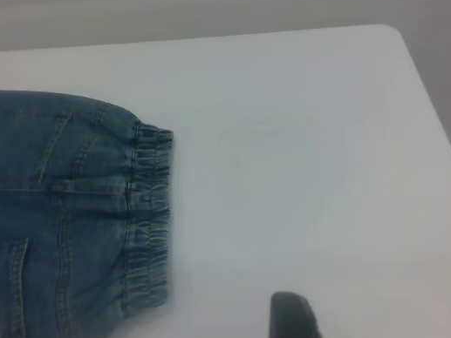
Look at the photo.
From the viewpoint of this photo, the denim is 0.539 m away.
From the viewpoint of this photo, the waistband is 0.467 m away.
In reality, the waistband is 0.041 m wide.
